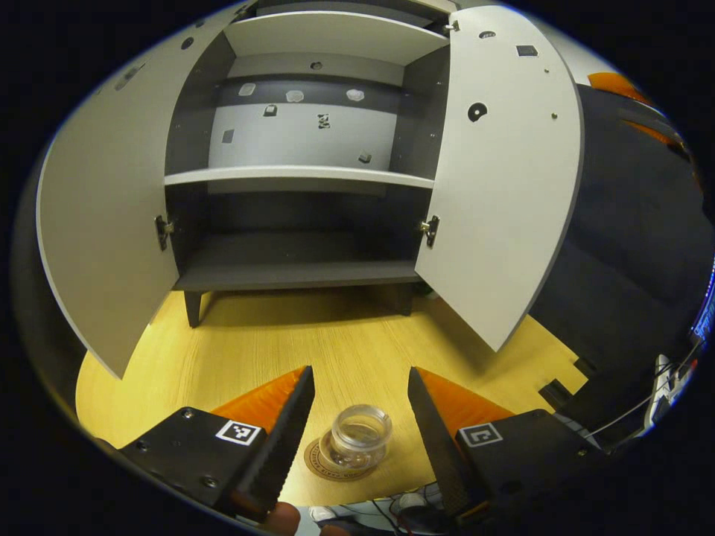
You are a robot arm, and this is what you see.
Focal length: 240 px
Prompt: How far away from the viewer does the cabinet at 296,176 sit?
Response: I'd estimate 0.31 m.

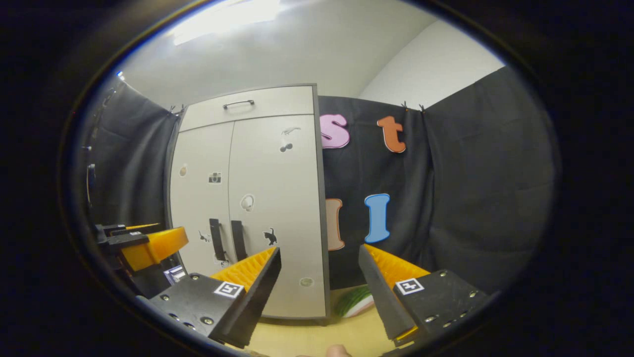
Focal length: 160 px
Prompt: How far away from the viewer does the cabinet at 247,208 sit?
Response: I'd estimate 0.39 m.

